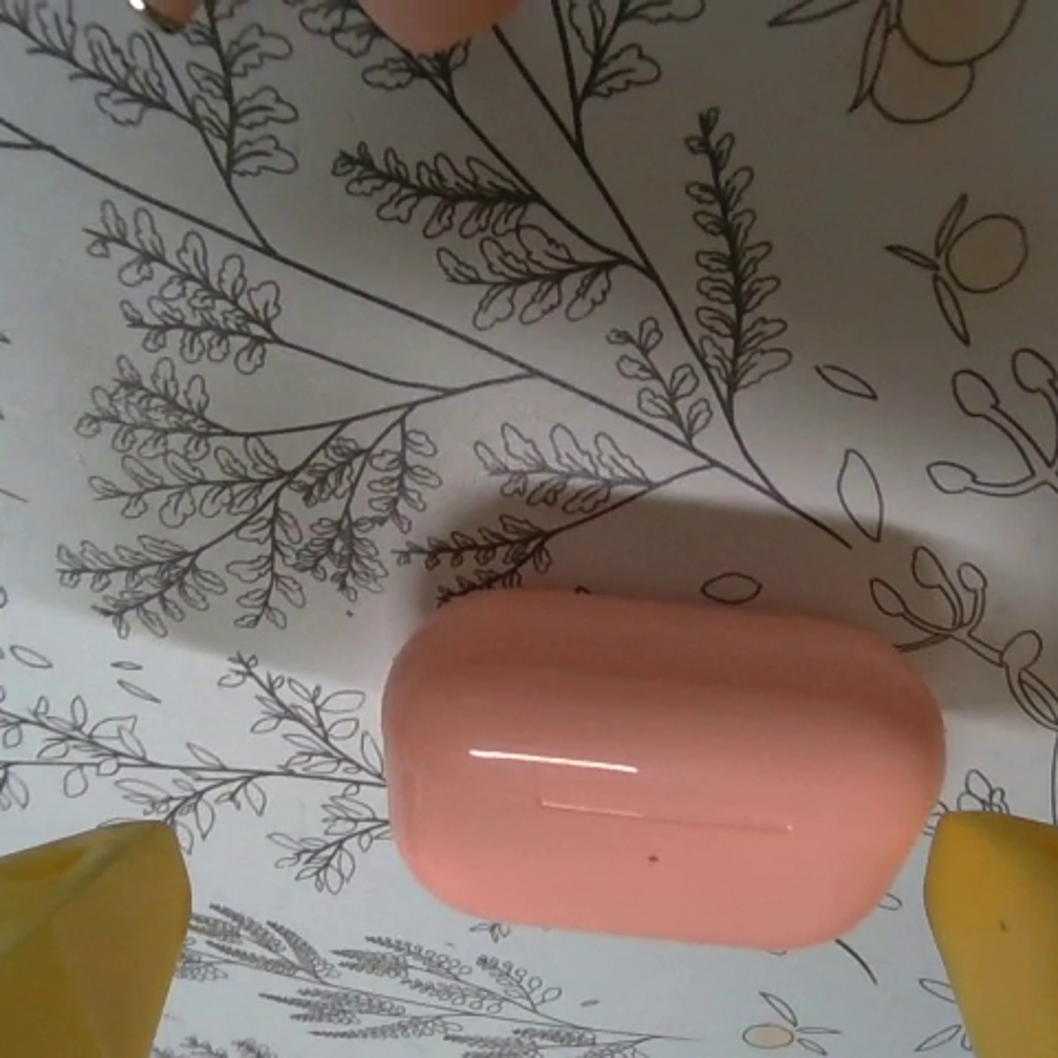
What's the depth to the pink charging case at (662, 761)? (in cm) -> Approx. 8.3 centimeters.
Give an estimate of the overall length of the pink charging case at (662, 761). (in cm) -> Approx. 5.7 centimeters.
